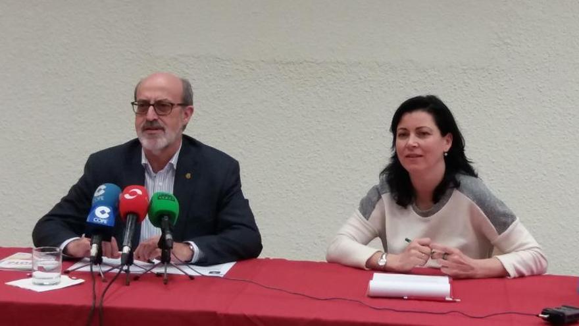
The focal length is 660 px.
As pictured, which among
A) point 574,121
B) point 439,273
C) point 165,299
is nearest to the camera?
point 165,299

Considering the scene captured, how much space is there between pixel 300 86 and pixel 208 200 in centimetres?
139

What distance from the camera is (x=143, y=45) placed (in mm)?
4023

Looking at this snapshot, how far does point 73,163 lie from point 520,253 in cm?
280

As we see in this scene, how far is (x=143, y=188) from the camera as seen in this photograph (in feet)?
7.14

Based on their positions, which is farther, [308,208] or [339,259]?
[308,208]

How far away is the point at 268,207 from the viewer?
3996 millimetres

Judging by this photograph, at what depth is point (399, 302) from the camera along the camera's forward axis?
1.95m

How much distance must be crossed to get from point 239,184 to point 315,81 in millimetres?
1272

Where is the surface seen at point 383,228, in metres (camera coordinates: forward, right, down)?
(2.78, 0.39, 0.28)

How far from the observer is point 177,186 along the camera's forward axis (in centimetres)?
272

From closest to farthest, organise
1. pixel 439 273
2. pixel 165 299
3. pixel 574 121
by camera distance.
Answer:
pixel 165 299 < pixel 439 273 < pixel 574 121

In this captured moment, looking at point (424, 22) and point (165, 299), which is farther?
point (424, 22)

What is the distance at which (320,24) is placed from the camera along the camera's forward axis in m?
3.87

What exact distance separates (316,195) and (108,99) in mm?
1406

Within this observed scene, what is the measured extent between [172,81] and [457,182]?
1.22 meters

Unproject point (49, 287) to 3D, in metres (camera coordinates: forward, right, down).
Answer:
(2.02, -0.73, 0.38)

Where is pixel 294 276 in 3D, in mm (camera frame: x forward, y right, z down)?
(2260, 17, 385)

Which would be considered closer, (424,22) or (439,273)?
(439,273)

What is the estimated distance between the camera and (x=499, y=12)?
3.73m

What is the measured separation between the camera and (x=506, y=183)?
3.79m

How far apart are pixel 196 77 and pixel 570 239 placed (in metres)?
2.36

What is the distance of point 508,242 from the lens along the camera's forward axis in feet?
8.18
